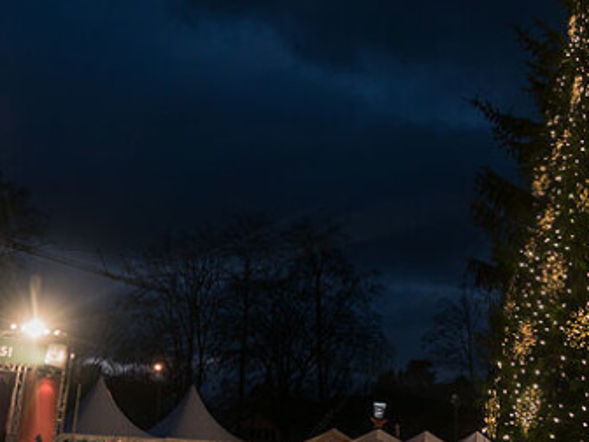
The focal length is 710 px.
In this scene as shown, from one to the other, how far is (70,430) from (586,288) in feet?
60.6

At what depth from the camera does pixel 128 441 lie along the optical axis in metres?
22.2

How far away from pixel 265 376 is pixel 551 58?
95.0 ft

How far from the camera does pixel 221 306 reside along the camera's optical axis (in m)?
35.5

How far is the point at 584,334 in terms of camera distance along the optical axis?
810 cm

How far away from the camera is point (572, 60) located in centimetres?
970

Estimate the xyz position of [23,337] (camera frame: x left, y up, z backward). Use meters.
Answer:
(8.29, -3.57, -22.73)

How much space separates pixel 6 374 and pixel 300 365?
51.6ft

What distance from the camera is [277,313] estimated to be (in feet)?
124

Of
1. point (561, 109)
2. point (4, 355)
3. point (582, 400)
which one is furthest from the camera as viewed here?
point (4, 355)

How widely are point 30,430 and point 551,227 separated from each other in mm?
19760

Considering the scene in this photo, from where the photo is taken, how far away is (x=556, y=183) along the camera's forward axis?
9.35 m

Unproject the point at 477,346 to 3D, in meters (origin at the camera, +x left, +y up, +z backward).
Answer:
(-2.65, -1.80, -10.05)

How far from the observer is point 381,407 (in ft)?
143

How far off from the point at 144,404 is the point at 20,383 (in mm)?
27025

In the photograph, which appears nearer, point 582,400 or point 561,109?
point 582,400

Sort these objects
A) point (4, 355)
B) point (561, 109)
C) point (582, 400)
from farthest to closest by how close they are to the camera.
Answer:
point (4, 355), point (561, 109), point (582, 400)

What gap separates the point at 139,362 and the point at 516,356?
2973cm

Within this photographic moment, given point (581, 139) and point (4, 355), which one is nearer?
point (581, 139)

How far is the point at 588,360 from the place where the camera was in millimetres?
8045

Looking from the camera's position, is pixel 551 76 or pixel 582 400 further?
pixel 551 76

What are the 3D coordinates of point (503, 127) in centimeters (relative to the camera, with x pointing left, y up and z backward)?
(-412, 184, -1351)

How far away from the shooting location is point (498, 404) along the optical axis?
919cm
